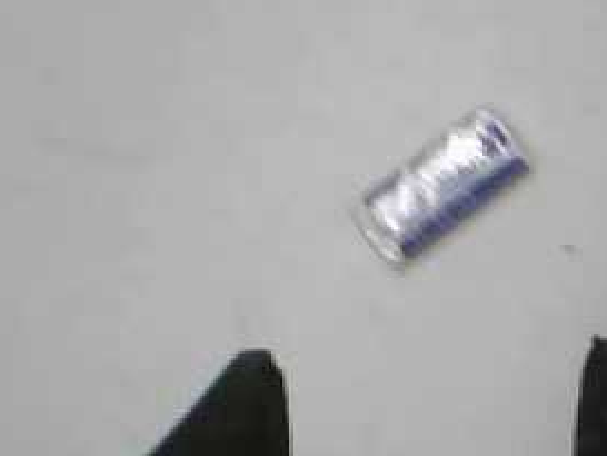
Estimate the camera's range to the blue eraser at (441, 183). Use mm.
Roughly 304 mm from the viewpoint.
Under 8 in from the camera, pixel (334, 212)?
No
